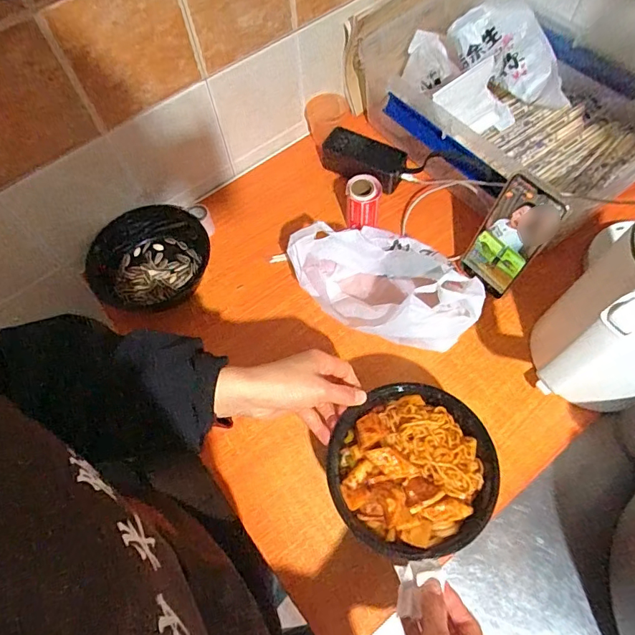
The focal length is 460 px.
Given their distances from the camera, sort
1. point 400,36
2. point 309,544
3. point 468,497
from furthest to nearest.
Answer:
point 400,36, point 309,544, point 468,497

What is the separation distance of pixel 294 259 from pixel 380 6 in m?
0.416

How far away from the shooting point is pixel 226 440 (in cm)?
58.6

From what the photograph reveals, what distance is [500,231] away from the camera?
597mm

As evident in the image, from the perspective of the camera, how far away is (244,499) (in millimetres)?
558

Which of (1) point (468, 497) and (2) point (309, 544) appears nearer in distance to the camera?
(1) point (468, 497)

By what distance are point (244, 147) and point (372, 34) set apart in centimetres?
26.5

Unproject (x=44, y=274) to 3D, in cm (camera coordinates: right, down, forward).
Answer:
(-39.6, -6.3, 67.2)

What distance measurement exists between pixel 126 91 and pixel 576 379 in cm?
62.6

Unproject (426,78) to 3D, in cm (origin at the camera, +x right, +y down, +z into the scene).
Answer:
(18.1, -39.9, 77.5)

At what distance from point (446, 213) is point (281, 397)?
43.3 cm

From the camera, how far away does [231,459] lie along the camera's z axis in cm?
57.7

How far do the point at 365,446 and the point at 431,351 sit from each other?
193 mm

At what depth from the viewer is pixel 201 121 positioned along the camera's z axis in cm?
68.2

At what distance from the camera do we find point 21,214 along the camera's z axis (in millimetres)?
598

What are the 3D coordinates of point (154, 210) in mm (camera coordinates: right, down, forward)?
(-254, -167, 723)

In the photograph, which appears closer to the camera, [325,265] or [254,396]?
[254,396]

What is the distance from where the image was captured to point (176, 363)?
0.421m

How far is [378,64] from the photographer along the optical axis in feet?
2.589

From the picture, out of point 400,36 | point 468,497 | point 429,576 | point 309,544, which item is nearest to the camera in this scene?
point 429,576

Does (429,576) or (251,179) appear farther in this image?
(251,179)

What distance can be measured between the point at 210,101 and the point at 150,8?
5.76 inches

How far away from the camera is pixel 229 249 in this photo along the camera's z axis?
2.393 feet
